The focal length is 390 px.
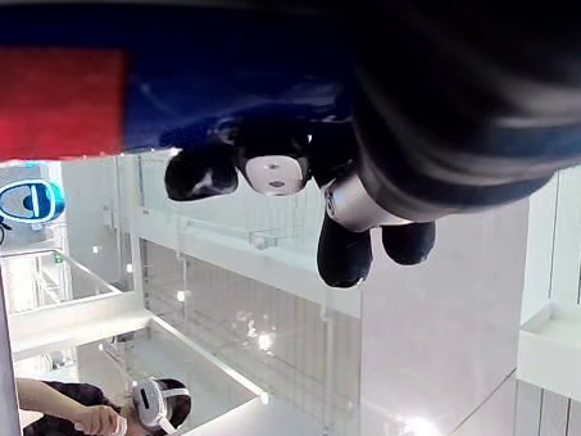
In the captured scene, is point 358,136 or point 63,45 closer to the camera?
point 63,45

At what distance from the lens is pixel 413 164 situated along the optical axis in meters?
0.068

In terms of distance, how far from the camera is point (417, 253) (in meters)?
0.140

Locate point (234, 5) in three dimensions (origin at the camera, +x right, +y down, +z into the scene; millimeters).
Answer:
(-9, -33, 60)

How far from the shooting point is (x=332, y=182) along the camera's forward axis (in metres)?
0.100

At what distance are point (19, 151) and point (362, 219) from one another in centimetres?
7.3

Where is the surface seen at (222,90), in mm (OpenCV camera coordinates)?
(-11, -22, 68)

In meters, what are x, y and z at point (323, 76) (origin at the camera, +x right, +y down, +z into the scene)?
(0.006, -0.027, 0.071)

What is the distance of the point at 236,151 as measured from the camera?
3.68 inches

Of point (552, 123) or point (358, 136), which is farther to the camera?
point (358, 136)

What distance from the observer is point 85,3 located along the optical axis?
5.4 centimetres

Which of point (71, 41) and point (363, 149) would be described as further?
point (363, 149)

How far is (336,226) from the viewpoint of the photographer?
12.0cm

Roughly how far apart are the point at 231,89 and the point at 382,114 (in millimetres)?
27

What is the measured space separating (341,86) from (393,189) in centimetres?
2.3

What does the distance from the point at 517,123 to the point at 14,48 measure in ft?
0.232

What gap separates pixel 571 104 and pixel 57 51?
0.231 ft

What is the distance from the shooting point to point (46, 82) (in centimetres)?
5.7

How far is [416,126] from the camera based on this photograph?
0.203 ft

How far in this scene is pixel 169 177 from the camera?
5.81 inches
